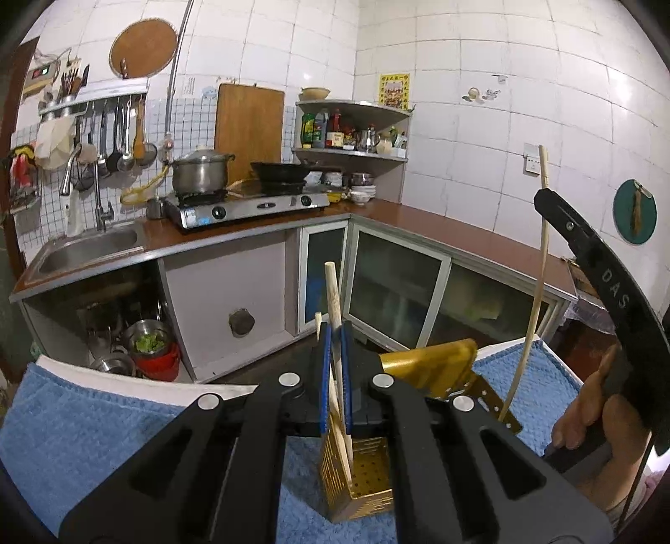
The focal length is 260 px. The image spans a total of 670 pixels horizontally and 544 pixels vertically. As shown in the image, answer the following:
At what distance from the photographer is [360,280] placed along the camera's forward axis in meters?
1.380

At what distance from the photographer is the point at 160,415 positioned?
0.756 feet

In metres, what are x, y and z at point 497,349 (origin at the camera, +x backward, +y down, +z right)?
(-0.408, 0.159, 0.313)

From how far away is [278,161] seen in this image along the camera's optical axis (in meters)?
1.470

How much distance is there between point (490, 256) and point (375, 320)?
0.713 metres

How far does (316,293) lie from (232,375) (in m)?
0.599

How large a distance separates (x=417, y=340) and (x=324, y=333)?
3.928ft

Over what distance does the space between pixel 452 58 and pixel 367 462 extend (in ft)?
6.225

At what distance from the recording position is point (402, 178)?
64.43 inches

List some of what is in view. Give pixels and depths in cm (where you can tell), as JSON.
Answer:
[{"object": "pot", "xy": [201, 172], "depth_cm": 85.4}, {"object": "blue towel", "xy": [84, 427]}, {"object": "sink", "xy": [88, 247]}, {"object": "kitchen counter", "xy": [440, 234], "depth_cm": 108.8}, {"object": "wooden chopstick", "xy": [333, 299]}, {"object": "yellow perforated utensil holder", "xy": [369, 481], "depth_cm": 20.6}]

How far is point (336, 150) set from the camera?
1458mm

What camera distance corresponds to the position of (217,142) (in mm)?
1161

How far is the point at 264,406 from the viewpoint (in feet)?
0.211

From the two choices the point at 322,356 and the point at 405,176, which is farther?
the point at 405,176

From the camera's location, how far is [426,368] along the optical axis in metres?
0.174

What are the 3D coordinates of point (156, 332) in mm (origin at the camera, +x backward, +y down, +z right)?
(-909, 284, -777)

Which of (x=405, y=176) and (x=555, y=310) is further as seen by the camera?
(x=405, y=176)
